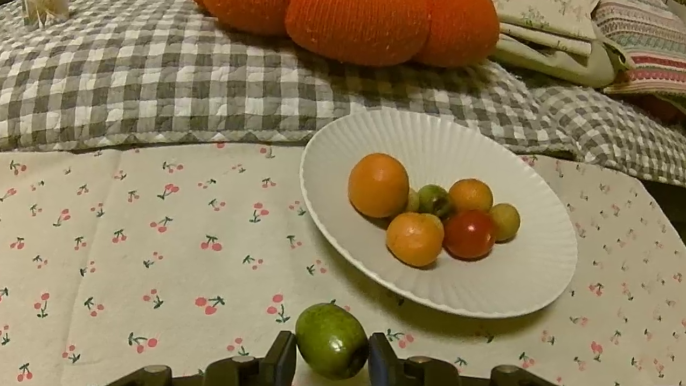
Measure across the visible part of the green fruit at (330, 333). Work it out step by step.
True span ≈ 3.0 cm
Edges: (327, 303), (336, 379)
Span in pixels = √((336 − 327)² + (379 − 303)²) = 77 px
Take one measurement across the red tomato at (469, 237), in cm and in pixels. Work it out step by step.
True span ≈ 3.5 cm
Edges: (469, 209), (469, 261)
Span in pixels = 261 − 209 = 52 px
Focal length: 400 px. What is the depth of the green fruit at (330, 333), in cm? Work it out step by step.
Distance = focal length × true span / span in pixels = 400 × 3.0 / 77 = 15.6 cm
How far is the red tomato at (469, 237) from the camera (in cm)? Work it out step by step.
Distance = focal length × true span / span in pixels = 400 × 3.5 / 52 = 26.9 cm
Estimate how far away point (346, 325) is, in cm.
14.7
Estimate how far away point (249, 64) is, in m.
0.326
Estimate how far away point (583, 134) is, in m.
0.441
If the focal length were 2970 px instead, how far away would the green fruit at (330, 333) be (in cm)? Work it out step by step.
Distance = focal length × true span / span in pixels = 2970 × 3.0 / 77 = 115.7 cm
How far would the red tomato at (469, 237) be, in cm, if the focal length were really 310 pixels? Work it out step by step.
Distance = focal length × true span / span in pixels = 310 × 3.5 / 52 = 20.9 cm
